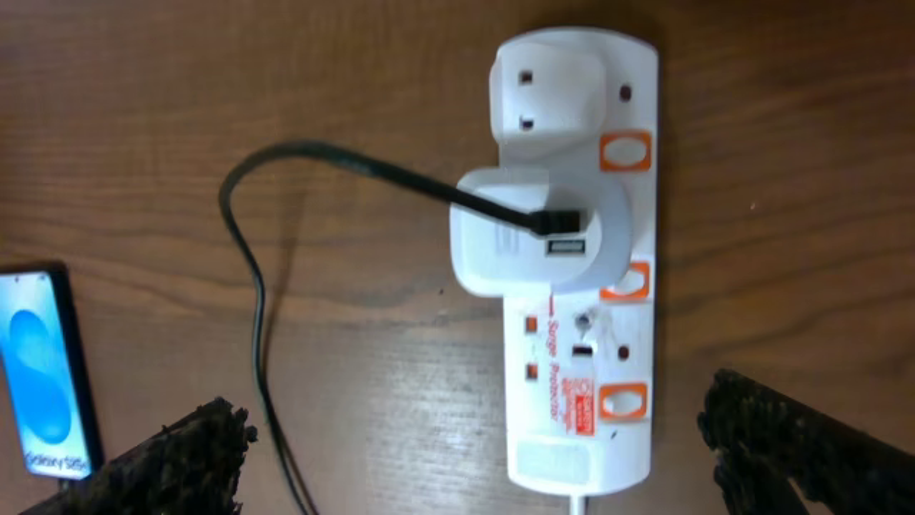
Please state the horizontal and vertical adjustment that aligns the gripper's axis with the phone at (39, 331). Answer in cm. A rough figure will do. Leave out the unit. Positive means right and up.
[-30, -12]
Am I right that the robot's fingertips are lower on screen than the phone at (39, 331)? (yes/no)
Yes.
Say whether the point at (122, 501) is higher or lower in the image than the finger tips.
Lower.
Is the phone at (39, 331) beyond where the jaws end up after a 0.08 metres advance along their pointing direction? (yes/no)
Yes.
